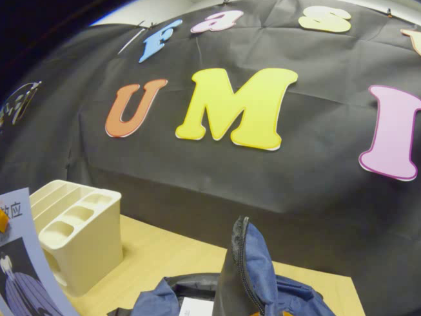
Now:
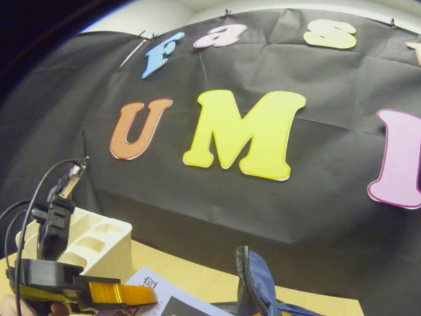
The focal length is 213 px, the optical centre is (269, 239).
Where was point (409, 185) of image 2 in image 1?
[402, 157]
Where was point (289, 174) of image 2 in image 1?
[279, 143]
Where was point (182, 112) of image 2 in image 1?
[176, 90]
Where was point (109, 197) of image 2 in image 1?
[102, 174]
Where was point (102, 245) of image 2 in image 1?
[91, 213]
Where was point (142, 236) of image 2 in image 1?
[133, 211]
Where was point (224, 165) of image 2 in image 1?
[216, 136]
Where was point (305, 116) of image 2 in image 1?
[297, 90]
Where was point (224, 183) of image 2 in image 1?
[215, 154]
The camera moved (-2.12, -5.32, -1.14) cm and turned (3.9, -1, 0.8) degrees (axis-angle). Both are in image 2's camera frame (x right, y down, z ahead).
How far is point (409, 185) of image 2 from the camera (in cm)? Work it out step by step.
Match in image 1: (402, 157)
Lens distortion: too large to triangulate
Estimated depth ≈ 47.0 cm
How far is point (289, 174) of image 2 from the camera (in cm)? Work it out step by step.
Match in image 1: (279, 143)
Lens distortion: too large to triangulate
Estimated depth ≈ 56.2 cm
